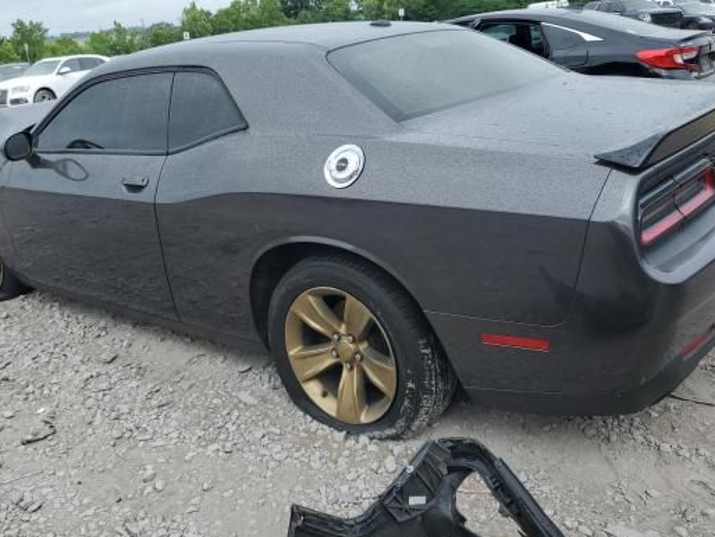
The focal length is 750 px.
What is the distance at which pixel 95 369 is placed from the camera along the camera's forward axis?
3715 mm

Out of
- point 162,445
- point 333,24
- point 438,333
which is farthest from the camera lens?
point 333,24

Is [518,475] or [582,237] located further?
[518,475]

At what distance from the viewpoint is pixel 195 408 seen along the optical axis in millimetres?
3280

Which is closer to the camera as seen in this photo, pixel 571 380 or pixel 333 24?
pixel 571 380

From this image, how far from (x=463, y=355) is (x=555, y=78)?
5.20 feet

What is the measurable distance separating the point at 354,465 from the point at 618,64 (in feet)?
16.0

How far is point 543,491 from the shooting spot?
8.36 feet

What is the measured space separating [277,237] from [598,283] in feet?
3.93

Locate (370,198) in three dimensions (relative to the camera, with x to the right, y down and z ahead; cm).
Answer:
(4, -24, 249)

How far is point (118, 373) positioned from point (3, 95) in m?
16.6

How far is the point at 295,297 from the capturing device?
283 cm

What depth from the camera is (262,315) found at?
3110 mm

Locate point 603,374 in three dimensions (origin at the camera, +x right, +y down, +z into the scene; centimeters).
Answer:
(74, 32, 227)

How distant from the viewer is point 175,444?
304 centimetres

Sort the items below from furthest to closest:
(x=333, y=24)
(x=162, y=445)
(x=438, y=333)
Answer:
(x=333, y=24) > (x=162, y=445) > (x=438, y=333)

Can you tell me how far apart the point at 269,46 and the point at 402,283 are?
127cm

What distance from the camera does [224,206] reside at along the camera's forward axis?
293cm

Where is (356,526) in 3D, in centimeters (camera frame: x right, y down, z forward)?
(0, 62, 183)

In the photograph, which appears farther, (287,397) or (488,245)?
(287,397)

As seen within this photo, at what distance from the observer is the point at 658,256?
219 centimetres

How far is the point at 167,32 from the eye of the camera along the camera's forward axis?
162ft

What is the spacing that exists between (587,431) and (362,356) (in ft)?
2.90
